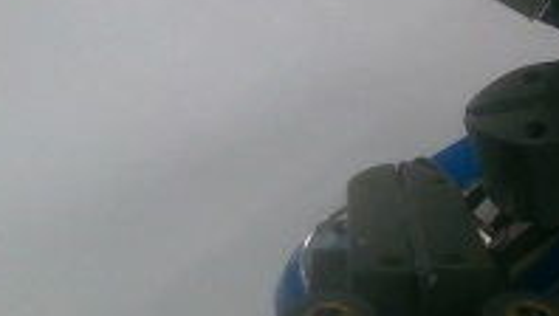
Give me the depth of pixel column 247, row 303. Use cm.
13.8 centimeters

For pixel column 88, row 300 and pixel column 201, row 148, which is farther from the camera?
pixel column 201, row 148

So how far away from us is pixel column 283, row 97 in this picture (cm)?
18.6 centimeters

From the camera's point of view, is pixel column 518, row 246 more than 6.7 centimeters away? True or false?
true

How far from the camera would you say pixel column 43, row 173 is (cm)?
16.6 centimeters

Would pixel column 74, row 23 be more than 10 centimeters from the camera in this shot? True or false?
true

